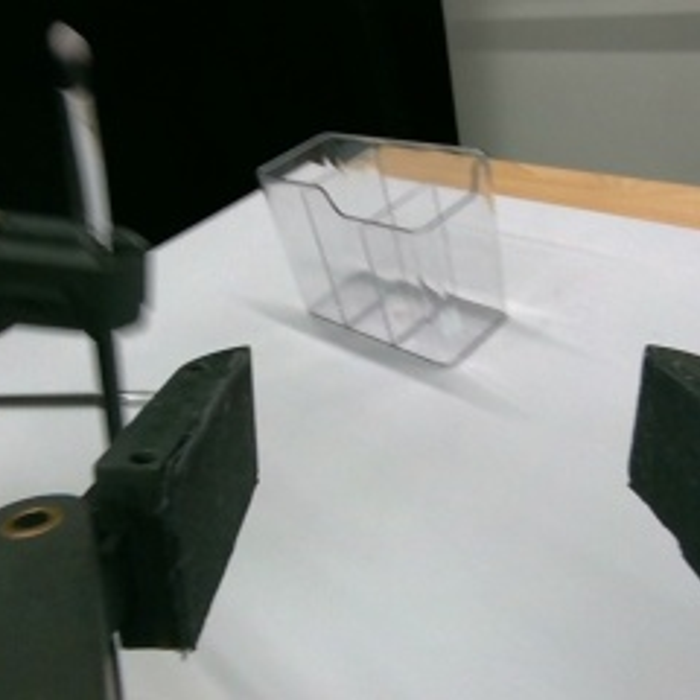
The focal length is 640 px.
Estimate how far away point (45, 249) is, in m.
0.170
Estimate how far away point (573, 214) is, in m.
0.452
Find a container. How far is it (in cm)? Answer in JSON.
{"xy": [380, 202], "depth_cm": 37.6}
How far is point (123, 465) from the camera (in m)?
0.070
